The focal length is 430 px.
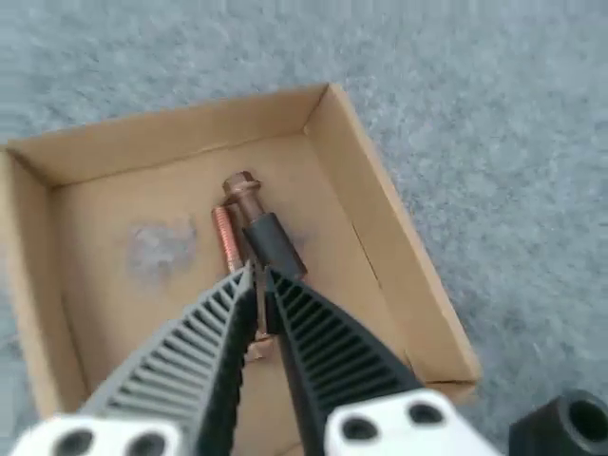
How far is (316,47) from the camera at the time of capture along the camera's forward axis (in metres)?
0.217

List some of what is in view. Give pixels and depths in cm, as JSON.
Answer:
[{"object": "sleeved bolt", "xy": [274, 245], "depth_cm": 17.1}, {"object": "bare bolt", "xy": [225, 238], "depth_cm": 18.0}]

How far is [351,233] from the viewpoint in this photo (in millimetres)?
205

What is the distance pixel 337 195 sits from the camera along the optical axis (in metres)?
0.207

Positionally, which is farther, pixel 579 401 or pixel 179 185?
pixel 179 185

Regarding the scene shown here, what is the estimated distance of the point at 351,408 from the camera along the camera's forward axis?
0.237 ft

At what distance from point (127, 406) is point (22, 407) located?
0.114 m

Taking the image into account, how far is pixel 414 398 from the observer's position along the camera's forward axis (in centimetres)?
7.6

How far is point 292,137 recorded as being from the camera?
0.685 ft

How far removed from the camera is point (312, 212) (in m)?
0.202

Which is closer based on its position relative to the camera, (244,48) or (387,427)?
(387,427)

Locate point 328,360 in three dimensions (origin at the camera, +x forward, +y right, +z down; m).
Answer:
(0.087, 0.006, 0.027)

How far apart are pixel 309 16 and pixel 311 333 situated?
7.14 inches

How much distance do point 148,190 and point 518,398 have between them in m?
0.187

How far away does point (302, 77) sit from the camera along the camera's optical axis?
0.694ft

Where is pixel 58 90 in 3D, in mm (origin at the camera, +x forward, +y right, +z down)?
(187, -103, -59)

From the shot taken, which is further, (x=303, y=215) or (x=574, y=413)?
(x=303, y=215)

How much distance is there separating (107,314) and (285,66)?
138 millimetres
